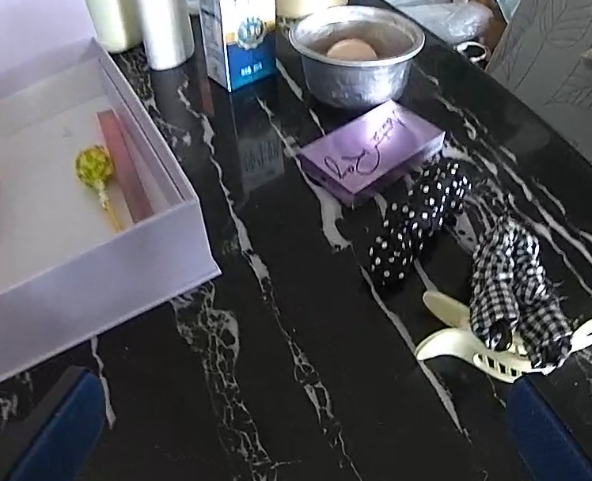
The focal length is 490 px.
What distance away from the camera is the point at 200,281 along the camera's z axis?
26.2cm

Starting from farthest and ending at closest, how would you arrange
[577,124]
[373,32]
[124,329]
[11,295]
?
[577,124] > [373,32] > [124,329] > [11,295]

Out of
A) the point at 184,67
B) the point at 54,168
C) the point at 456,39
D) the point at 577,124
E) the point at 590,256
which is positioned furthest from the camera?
the point at 456,39

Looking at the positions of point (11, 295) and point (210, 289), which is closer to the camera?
point (11, 295)

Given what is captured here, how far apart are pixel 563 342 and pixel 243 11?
30.6cm

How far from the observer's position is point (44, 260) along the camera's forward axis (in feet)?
0.884

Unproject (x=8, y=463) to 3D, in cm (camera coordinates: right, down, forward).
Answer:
(-5.1, 4.0, 6.9)

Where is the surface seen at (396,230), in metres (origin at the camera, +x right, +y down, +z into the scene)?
(0.053, -0.005, 0.252)

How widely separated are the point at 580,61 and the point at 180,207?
1.553 feet

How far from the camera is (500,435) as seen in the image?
0.665 feet

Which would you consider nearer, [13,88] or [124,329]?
[124,329]

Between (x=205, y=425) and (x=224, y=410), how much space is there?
12 mm

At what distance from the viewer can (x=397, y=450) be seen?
0.202m

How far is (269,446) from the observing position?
206 millimetres

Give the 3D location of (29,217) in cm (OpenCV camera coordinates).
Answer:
(-17.9, -1.4, 29.2)

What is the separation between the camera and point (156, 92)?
0.386 m

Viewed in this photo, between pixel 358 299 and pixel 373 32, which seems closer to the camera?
pixel 358 299

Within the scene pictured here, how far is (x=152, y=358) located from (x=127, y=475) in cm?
6.2

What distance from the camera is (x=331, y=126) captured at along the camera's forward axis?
34.9 cm

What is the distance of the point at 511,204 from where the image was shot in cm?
29.6

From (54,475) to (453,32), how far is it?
189.7 cm

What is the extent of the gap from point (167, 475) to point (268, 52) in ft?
1.044

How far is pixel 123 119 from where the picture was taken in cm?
34.5
